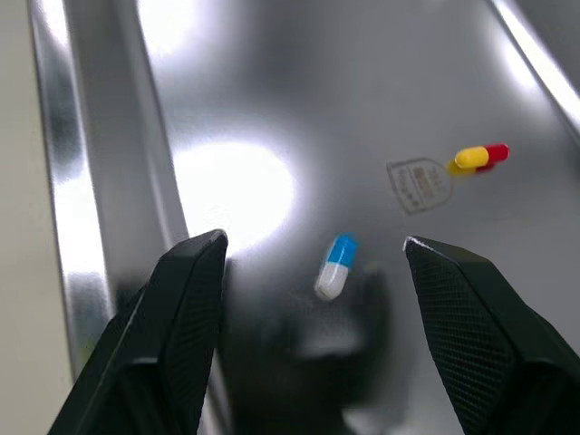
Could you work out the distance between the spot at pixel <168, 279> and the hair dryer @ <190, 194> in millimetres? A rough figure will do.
not in frame
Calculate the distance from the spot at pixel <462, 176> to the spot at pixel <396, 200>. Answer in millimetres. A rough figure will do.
30 millimetres
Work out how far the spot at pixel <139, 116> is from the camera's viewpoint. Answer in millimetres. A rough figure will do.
126 millimetres
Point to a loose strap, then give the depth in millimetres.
not in the image
